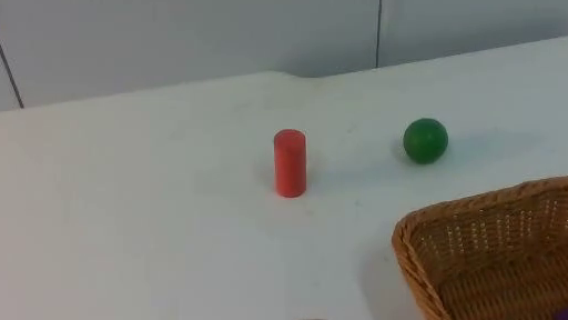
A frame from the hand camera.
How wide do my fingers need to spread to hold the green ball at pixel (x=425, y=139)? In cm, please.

4.4 centimetres

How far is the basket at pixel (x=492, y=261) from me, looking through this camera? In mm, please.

579 millimetres

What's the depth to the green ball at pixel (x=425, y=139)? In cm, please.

66.7 centimetres

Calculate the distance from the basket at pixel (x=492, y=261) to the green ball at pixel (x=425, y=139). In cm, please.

14.7 centimetres

